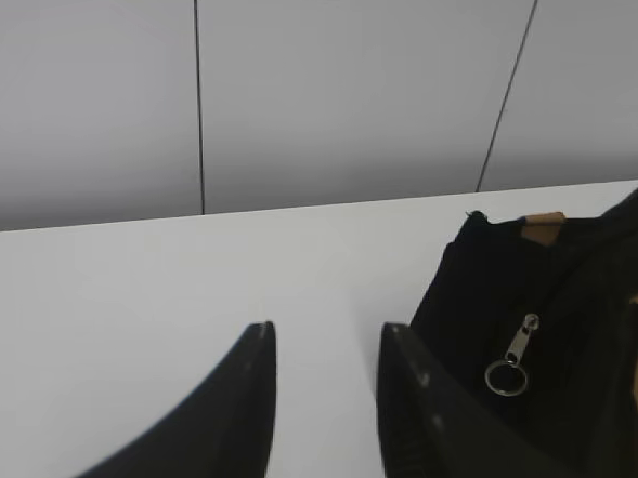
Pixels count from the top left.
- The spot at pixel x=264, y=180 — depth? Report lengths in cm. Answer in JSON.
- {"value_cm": 67.4}
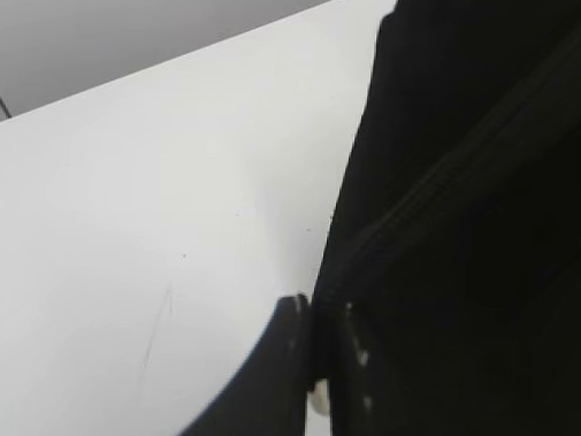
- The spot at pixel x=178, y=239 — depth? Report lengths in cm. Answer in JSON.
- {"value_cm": 32.8}
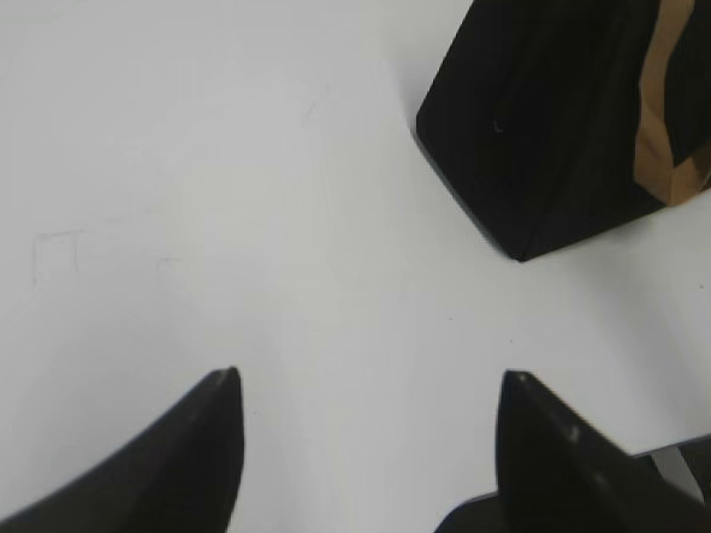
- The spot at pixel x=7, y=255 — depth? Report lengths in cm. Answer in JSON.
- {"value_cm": 37.6}
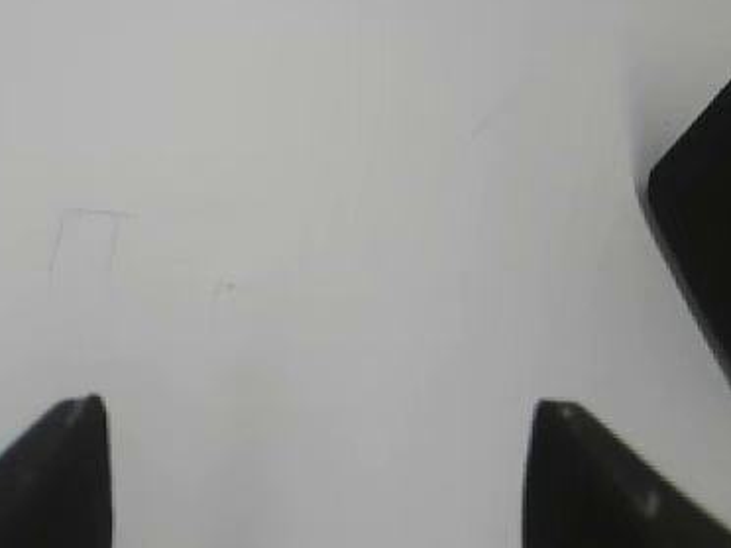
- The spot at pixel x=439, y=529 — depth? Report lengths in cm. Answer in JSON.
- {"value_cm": 36.8}
